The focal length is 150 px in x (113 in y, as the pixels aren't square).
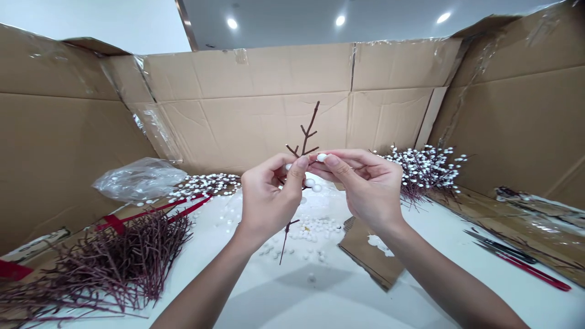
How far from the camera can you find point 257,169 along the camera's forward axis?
0.438 feet

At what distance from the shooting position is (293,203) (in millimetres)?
130

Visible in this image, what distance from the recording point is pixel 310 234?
0.356 metres

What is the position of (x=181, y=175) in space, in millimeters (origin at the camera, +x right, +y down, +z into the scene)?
(-440, 63, 559)

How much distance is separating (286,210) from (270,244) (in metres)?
0.286

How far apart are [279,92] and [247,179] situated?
0.538 m

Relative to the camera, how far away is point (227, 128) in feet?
1.952

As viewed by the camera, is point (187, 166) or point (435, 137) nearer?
point (435, 137)

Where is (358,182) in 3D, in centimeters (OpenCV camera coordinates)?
(5.6, 2.5, 13.7)

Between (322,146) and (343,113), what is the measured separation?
191mm

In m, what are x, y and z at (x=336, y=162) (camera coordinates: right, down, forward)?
(0.038, 0.000, 0.146)

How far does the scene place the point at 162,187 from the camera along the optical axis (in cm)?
52.9

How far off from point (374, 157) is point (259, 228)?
0.140m

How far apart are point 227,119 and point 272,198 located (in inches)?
22.67

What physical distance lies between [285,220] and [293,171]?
0.059 metres

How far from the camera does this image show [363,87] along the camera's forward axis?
53.9 centimetres

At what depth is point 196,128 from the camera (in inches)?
23.19

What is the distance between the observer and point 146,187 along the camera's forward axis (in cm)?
48.2

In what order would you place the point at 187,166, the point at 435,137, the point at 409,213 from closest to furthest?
the point at 409,213, the point at 435,137, the point at 187,166

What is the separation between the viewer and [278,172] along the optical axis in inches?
6.72

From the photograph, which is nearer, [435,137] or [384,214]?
[384,214]

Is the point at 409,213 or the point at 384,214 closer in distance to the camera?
the point at 384,214

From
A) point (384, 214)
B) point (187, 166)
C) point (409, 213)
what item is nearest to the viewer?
point (384, 214)
